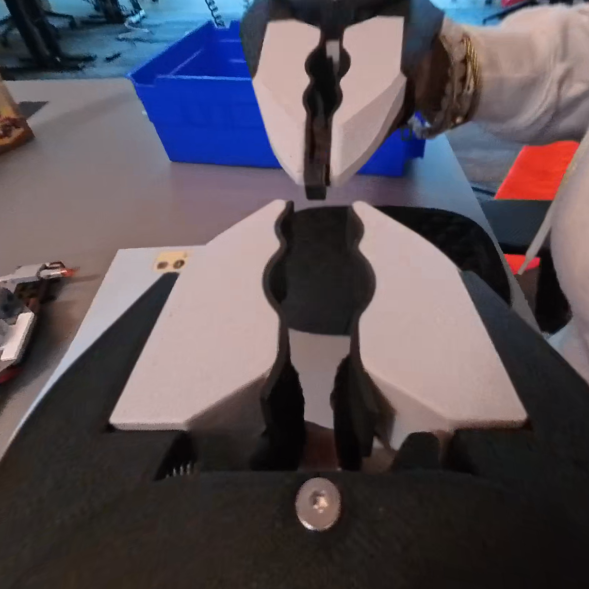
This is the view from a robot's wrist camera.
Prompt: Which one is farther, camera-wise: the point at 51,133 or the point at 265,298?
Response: point at 51,133

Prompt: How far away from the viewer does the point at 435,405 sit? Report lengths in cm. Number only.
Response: 6.7

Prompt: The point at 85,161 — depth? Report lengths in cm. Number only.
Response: 45.8

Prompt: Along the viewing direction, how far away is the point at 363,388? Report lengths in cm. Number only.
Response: 7.5

